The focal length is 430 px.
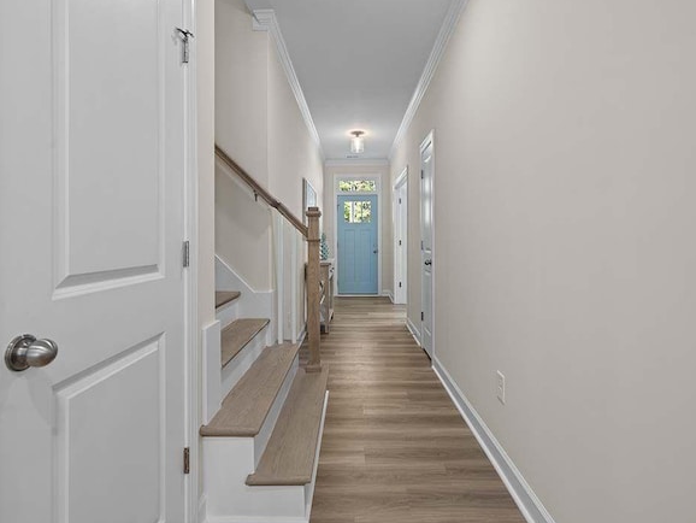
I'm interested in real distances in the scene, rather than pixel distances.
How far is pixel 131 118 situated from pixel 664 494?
1.63 m

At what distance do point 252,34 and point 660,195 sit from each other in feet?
9.57

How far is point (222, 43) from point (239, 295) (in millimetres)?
1740

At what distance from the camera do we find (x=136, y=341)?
122 centimetres

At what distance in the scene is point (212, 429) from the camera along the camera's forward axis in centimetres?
167

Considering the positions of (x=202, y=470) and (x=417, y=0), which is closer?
(x=202, y=470)

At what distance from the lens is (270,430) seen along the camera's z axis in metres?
2.01

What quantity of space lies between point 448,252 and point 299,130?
8.22 feet

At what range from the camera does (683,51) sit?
93 cm

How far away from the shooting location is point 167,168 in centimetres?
140

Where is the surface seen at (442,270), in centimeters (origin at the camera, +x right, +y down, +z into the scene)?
(75, 7, 341)

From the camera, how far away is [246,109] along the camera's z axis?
121 inches

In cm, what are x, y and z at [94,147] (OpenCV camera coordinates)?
(-60, -27, 103)

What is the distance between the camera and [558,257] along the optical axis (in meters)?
1.51

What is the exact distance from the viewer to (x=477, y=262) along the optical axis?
2.46 meters

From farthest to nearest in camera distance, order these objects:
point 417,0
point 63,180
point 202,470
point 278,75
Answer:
1. point 278,75
2. point 417,0
3. point 202,470
4. point 63,180

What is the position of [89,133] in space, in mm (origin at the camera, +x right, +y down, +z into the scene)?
(-602, -300, 1016)

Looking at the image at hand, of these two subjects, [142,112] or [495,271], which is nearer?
[142,112]

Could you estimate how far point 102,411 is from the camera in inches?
42.6

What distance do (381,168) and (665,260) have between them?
7.41 m

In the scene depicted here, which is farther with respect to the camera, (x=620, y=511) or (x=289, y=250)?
(x=289, y=250)

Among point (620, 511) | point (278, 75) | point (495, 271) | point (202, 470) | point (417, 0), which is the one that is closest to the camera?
point (620, 511)

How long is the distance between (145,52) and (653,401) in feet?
5.38
